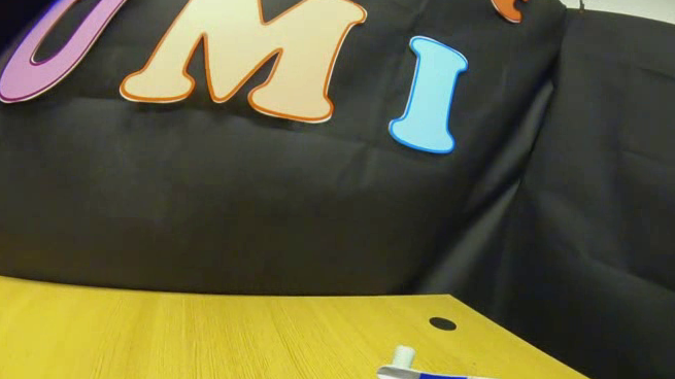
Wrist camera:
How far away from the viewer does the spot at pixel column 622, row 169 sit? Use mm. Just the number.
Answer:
567
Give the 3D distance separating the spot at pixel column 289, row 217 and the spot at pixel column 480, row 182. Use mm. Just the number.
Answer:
460
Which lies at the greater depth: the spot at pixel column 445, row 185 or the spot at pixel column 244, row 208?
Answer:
spot at pixel column 445, row 185
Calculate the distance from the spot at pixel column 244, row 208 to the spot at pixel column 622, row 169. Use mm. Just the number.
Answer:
808
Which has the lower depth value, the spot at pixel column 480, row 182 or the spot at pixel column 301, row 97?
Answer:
spot at pixel column 301, row 97
